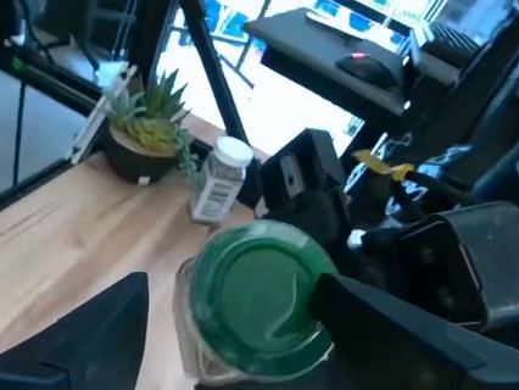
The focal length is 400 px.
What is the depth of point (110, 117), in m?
0.497
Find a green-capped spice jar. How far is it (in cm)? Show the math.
Location: (250, 333)
Opposite edges: (252, 222), (257, 379)
Span in the image = sqrt((257 - 252)^2 + (379 - 222)^2) = 157 px
Actual span: about 4.4 cm
Distance from the camera = focal length * actual span / span in the image = 400 * 4.4 / 157 = 11.2 cm
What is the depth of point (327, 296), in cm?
10.4
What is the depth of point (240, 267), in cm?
11.3
